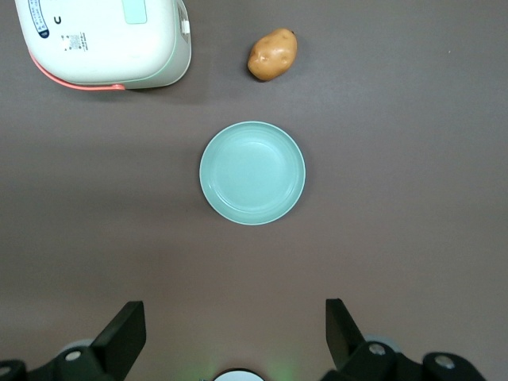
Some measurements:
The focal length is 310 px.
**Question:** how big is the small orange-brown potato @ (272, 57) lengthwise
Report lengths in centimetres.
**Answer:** About 9.0 centimetres.

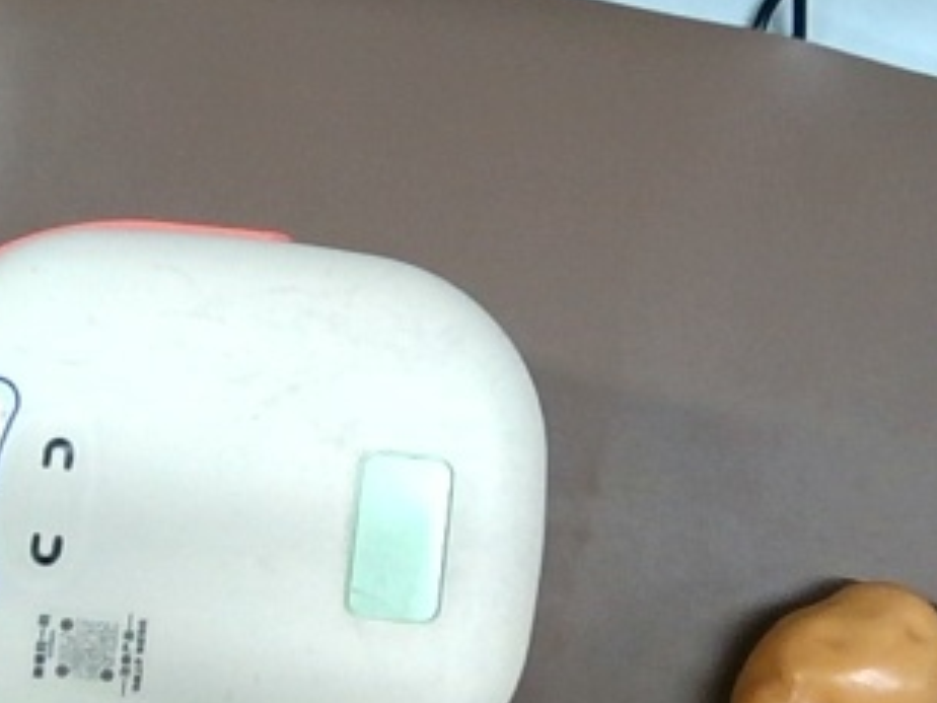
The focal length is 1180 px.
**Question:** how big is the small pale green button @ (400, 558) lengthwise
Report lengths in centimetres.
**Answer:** About 4.4 centimetres.

